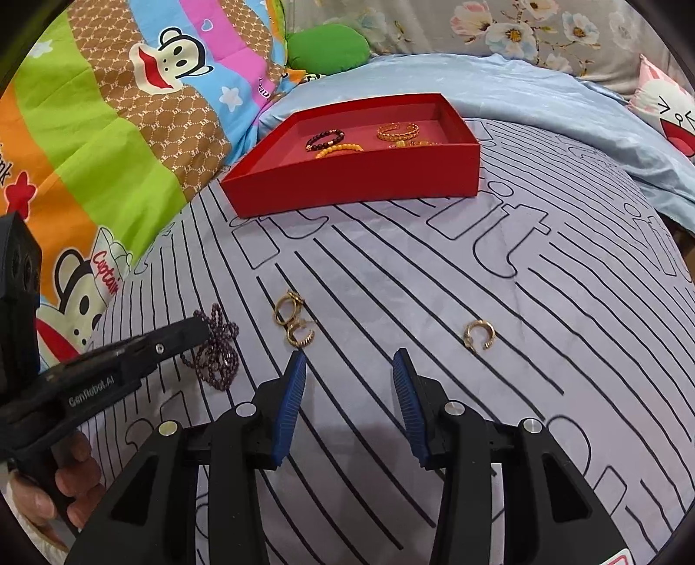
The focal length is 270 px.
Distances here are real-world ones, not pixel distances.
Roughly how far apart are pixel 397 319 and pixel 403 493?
9.8 cm

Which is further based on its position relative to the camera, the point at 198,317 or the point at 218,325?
the point at 218,325

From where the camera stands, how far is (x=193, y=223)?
0.985 feet

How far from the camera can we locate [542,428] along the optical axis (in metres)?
0.061

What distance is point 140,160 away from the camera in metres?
0.293

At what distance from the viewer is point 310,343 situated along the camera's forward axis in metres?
0.160

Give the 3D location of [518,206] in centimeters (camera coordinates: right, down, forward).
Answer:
(14.7, -7.5, 19.1)

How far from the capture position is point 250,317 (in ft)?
0.601

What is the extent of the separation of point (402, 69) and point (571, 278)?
2.664ft

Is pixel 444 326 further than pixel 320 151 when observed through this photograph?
No

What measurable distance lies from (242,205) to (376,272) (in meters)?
0.163

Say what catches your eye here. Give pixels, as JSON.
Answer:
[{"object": "quilt", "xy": [109, 122]}]

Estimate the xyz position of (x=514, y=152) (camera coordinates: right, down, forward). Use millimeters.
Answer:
(201, -169, 248)

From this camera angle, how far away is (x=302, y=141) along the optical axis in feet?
1.265

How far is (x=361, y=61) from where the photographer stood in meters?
0.776

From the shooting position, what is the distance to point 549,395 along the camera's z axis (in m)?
0.104

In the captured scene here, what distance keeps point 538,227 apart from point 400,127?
0.268m

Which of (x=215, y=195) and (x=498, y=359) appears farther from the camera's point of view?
(x=215, y=195)
